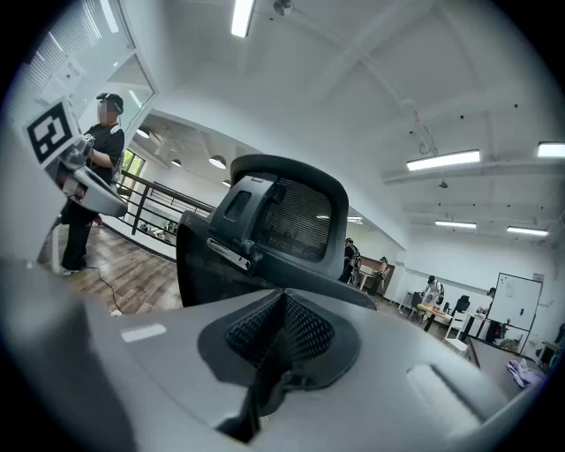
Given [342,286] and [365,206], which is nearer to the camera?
[342,286]

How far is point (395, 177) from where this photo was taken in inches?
102.56

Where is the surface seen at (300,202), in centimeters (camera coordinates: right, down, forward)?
(2.9, -3.8, 23.0)

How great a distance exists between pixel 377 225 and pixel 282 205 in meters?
3.74

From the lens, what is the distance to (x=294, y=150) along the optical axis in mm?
2217

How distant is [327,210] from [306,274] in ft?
0.38

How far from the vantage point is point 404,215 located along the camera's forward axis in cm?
344.0

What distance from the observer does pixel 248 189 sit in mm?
196

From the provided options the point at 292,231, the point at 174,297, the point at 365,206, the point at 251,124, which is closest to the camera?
the point at 292,231

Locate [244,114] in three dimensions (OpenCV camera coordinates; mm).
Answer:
(-694, -1921, 1889)

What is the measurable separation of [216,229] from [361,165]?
342.9 centimetres

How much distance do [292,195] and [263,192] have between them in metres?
0.06

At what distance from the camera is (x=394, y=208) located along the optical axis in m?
3.23

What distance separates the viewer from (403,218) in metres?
3.44

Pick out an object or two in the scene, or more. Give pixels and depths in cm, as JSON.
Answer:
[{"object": "chair", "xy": [266, 220], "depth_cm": 23.2}]

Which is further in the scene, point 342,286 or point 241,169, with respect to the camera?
point 241,169

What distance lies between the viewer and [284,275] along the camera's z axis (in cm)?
19.4

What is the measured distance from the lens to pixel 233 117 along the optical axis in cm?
184.7
